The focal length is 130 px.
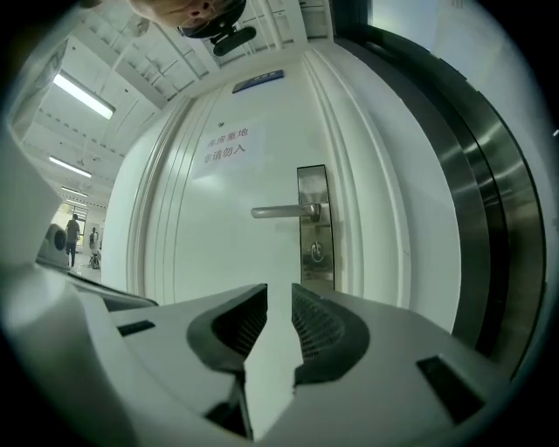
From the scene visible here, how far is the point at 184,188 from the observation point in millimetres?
449

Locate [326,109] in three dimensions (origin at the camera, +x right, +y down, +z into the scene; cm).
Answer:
(13.6, -33.0, 30.7)

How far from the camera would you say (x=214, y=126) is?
1.634 feet

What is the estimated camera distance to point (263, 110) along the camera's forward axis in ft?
1.398

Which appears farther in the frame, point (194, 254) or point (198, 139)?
point (198, 139)

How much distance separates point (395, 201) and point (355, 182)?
86 millimetres

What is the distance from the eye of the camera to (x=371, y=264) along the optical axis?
19.7cm

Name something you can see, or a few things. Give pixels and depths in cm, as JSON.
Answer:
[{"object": "steel lock plate", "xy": [314, 230], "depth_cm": 27.2}, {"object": "round lock cylinder", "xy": [316, 251], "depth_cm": 26.2}, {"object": "lever handle", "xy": [284, 212], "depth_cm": 25.6}]

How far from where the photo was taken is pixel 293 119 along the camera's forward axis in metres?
0.370

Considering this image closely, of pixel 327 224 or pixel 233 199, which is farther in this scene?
pixel 233 199

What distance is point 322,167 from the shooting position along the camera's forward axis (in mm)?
301

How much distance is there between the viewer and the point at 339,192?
0.850ft

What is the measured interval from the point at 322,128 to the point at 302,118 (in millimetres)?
88

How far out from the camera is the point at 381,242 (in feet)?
0.643

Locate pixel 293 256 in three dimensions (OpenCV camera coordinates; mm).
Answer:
(28, 74, 278)

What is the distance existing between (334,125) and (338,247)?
308 mm

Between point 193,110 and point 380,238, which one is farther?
point 193,110

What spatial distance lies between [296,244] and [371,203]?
17.1 cm
